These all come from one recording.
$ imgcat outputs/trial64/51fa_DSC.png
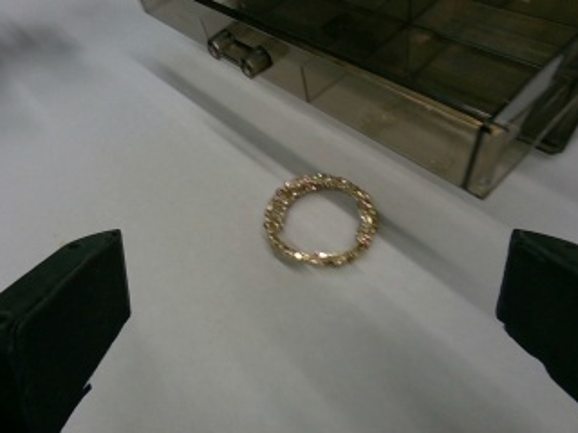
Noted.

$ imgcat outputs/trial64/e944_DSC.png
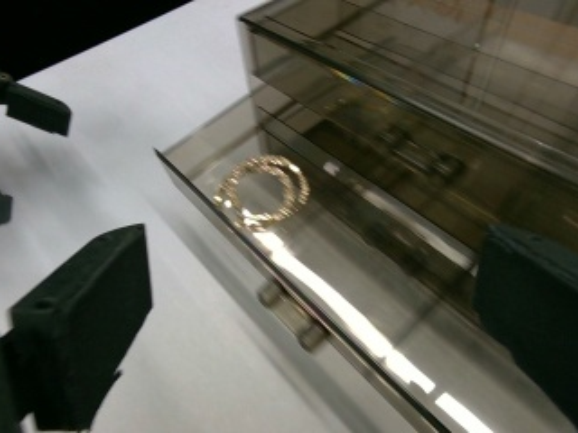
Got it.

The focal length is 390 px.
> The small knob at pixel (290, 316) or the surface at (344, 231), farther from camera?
the surface at (344, 231)
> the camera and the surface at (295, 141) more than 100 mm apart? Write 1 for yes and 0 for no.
1
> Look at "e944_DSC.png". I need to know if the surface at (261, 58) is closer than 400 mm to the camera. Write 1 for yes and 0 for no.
1
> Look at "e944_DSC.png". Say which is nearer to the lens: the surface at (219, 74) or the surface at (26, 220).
the surface at (26, 220)
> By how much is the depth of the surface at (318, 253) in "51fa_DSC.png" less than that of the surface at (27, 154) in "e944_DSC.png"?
157 mm
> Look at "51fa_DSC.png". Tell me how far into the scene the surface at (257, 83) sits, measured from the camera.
approx. 236 mm
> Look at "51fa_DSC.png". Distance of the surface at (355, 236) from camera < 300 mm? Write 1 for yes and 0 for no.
1
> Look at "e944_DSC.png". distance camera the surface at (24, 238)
approx. 260 mm
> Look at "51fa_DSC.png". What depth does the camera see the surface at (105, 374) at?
approx. 140 mm
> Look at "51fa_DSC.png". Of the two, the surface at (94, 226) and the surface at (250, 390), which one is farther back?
the surface at (94, 226)
